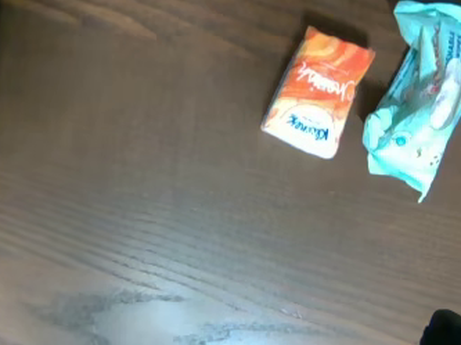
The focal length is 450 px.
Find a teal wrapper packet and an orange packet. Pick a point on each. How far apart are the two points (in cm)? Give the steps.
Teal wrapper packet: at (457, 38), depth: about 27.1 cm
Orange packet: at (306, 117), depth: about 28.6 cm
Difference across the image: about 10.0 cm
Depth difference = 28.6 - 27.1 = 1.5 cm
Total distance = sqrt(difference across the image^2 + depth difference^2) = sqrt(10.0^2 + 1.5^2) = 10.1 cm
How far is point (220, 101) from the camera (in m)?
0.325
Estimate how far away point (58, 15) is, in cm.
33.6
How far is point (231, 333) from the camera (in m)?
0.327
